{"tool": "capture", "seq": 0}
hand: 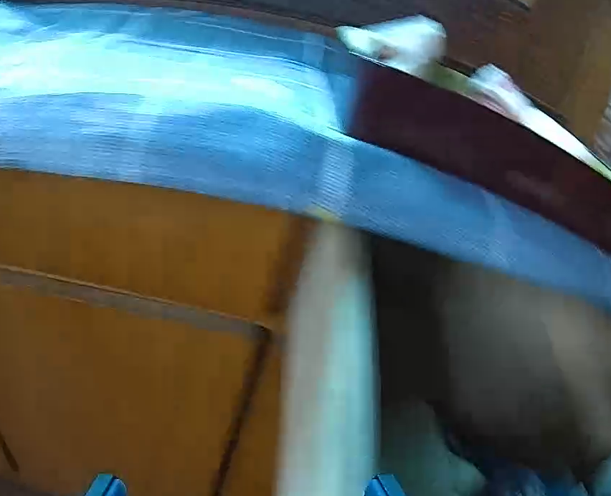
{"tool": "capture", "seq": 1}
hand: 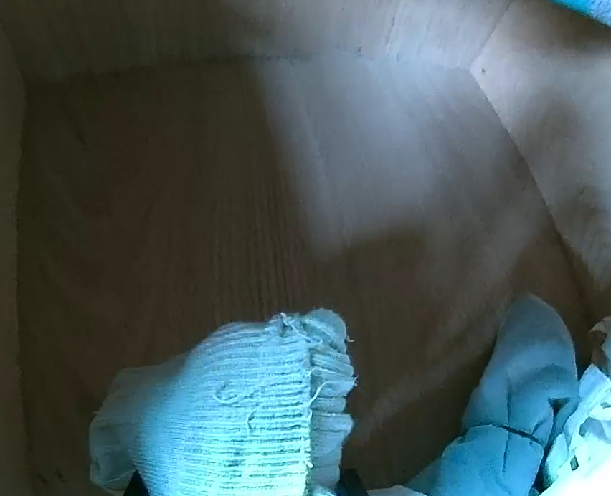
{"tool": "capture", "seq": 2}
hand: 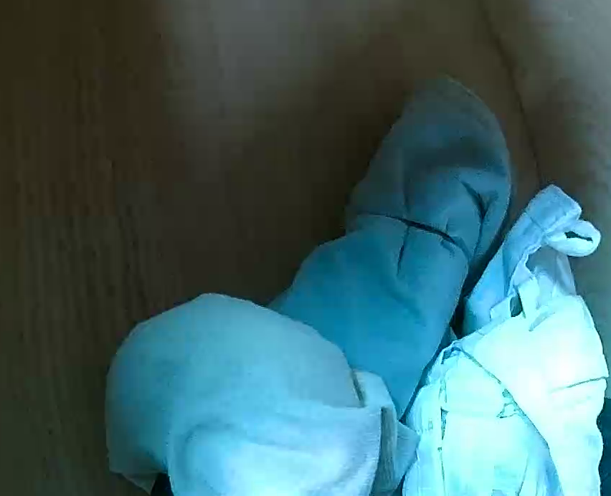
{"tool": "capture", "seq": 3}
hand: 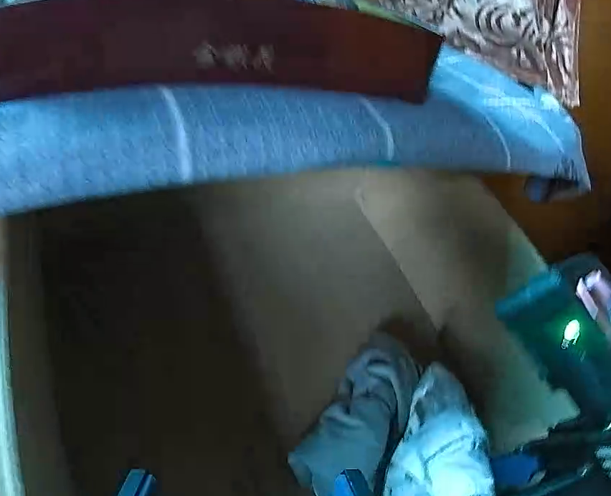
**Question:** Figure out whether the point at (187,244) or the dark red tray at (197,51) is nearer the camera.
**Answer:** The dark red tray at (197,51)

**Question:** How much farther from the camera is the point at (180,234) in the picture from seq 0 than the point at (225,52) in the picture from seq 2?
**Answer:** 13.8cm

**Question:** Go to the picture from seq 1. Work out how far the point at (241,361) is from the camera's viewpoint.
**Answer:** 9.5cm

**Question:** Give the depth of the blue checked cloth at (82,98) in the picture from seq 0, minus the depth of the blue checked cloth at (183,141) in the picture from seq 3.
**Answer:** 5.0cm

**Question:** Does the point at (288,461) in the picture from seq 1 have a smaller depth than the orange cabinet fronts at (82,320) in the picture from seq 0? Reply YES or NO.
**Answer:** YES

